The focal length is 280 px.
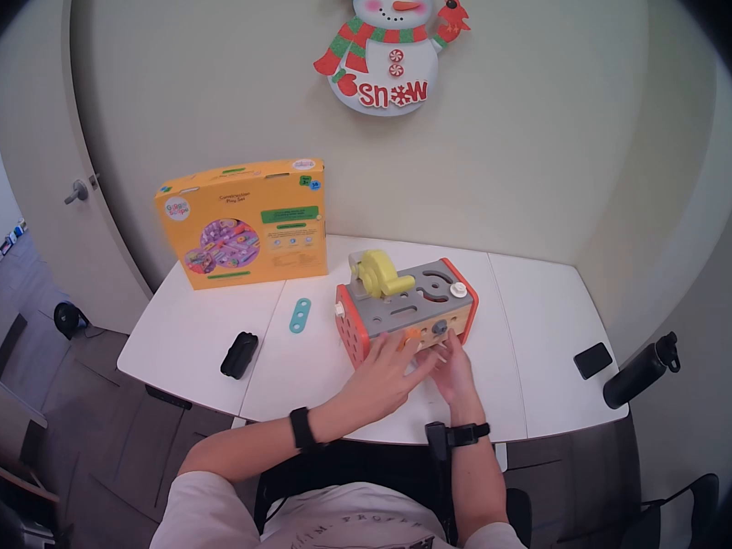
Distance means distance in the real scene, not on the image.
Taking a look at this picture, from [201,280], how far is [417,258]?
2.027ft

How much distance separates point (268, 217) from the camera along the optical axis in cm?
60.8

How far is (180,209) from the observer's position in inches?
20.73

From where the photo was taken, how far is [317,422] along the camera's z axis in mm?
328

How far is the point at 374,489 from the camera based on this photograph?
437 millimetres

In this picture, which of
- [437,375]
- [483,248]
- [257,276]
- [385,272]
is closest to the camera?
[385,272]

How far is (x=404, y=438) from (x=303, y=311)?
1.244 feet

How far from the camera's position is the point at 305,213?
2.029ft

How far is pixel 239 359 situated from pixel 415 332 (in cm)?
37.7

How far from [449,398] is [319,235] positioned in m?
0.470

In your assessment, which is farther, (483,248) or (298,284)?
(483,248)

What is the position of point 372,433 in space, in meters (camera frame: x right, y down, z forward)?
(0.015, 0.305, 0.480)

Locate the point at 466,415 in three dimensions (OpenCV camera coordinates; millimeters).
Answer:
(170, 233, 406)

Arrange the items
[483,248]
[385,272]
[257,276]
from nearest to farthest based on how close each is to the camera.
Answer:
[385,272] < [257,276] < [483,248]

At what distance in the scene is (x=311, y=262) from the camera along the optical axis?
2.397 ft

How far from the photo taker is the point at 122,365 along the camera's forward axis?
0.492m

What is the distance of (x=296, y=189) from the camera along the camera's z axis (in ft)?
1.869

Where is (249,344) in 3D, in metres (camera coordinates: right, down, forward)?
(-0.259, 0.155, 0.579)

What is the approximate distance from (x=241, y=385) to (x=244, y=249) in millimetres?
325

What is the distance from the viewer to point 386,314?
19.10 inches

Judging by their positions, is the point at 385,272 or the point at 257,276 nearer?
the point at 385,272

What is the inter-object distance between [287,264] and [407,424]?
48.2cm
